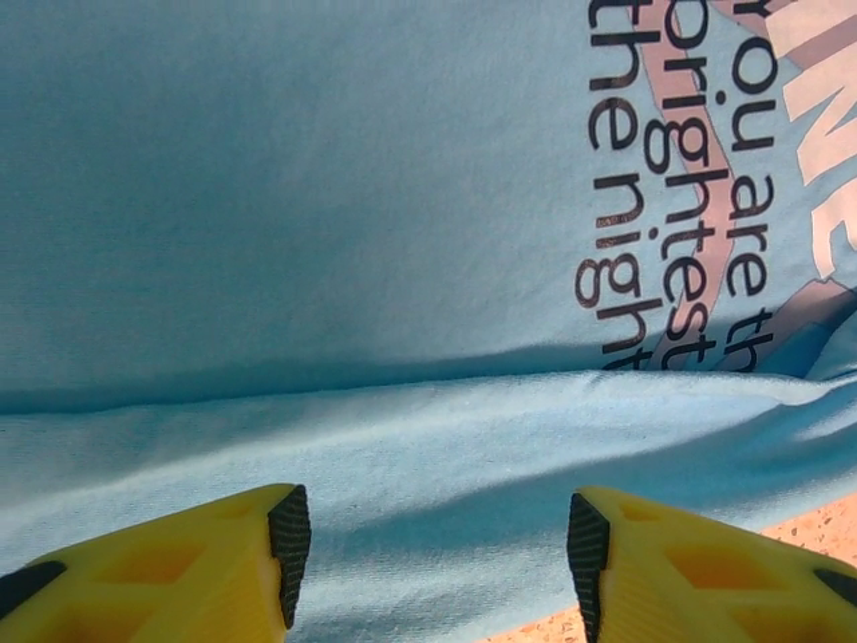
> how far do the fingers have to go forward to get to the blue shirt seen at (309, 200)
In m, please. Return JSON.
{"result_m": 0.041}
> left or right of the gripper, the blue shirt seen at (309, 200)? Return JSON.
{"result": "left"}
